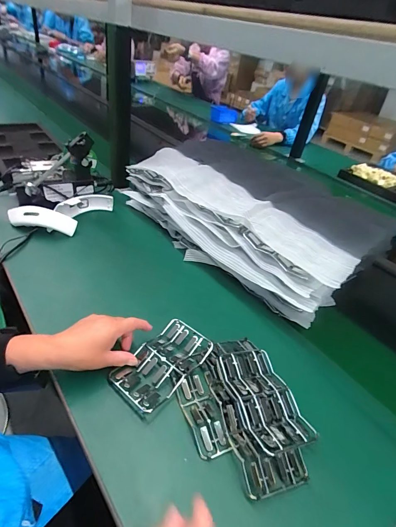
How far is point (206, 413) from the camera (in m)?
0.43
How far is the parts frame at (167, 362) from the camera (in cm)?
48.5
